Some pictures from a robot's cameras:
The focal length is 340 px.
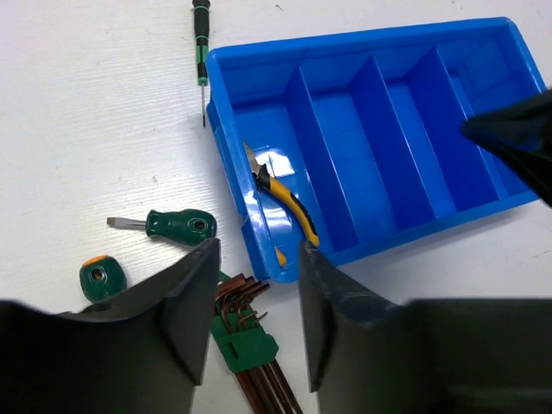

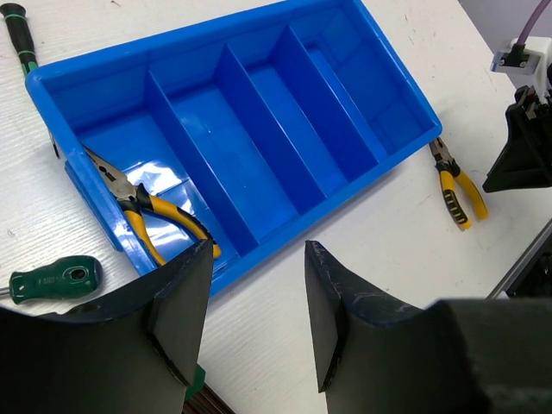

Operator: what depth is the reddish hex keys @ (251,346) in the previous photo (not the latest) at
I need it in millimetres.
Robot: 296
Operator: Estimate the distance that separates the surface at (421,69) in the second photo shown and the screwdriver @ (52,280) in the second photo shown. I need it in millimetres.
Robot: 556
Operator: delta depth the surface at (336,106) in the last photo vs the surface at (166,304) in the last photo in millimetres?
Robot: 279
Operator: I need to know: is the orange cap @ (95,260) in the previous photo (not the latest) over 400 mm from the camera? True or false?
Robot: false
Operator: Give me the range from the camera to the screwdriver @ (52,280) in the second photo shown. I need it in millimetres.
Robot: 248
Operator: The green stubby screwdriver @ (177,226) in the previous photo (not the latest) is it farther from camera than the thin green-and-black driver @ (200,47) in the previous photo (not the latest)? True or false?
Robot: false
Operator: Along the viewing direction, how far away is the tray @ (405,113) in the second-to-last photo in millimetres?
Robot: 407
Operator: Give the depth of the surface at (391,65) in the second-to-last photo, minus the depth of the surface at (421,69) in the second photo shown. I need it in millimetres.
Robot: -150
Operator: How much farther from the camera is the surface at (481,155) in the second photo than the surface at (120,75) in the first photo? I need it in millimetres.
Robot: 182
